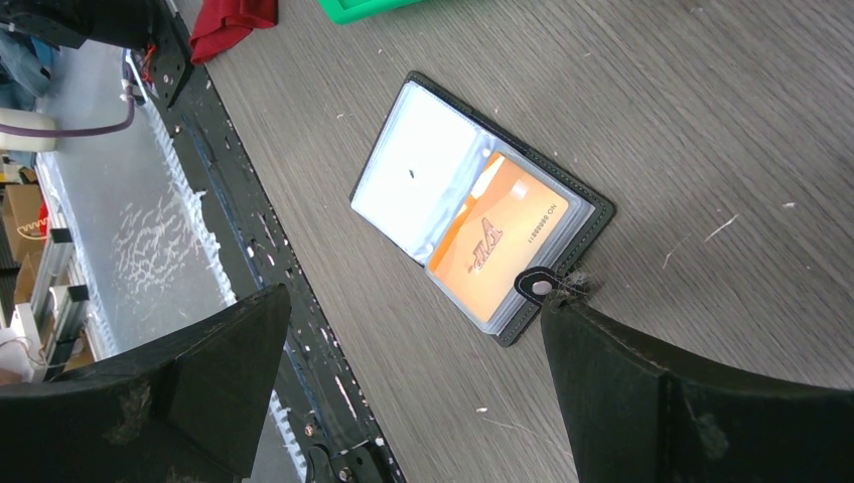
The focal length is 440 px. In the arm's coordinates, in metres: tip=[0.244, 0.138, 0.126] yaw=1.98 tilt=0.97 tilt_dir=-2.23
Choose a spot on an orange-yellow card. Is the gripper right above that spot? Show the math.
Orange-yellow card: at (511, 211)
Where the gripper would land: (527, 269)
Gap right in the picture ≈ -0.010 m
Gap up in the picture ≈ 0.032 m
Picture right, in the arm's axes = (cos(yaw), sin(yaw)) = (cos(1.98), sin(1.98)) = (-0.398, 0.917)
Picture up, in the arm's axes = (-sin(yaw), cos(yaw)) = (-0.917, -0.398)
Move = gap right × picture right + gap up × picture up = -0.010 × (-0.398, 0.917) + 0.032 × (-0.917, -0.398) = (-0.025, -0.022) m
Goal = tip + move = (0.244, 0.138) + (-0.025, -0.022) = (0.219, 0.116) m
Length of the move = √((-0.025)² + (-0.022)²) = 0.033 m
Lined up (within 0.02 m)? 0.033 ≥ 0.02, so no
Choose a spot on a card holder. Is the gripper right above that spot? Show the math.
Card holder: at (481, 180)
Where the gripper would land: (527, 269)
Gap right in the picture ≈ -0.029 m
Gap up in the picture ≈ 0.049 m
Picture right, in the arm's axes = (cos(yaw), sin(yaw)) = (cos(1.98), sin(1.98)) = (-0.398, 0.917)
Picture up, in the arm's axes = (-sin(yaw), cos(yaw)) = (-0.917, -0.398)
Move = gap right × picture right + gap up × picture up = -0.029 × (-0.398, 0.917) + 0.049 × (-0.917, -0.398) = (-0.033, -0.046) m
Goal = tip + move = (0.244, 0.138) + (-0.033, -0.046) = (0.211, 0.092) m
Length of the move = √((-0.033)² + (-0.046)²) = 0.057 m
Lined up (within 0.02 m)? 0.057 ≥ 0.02, so no
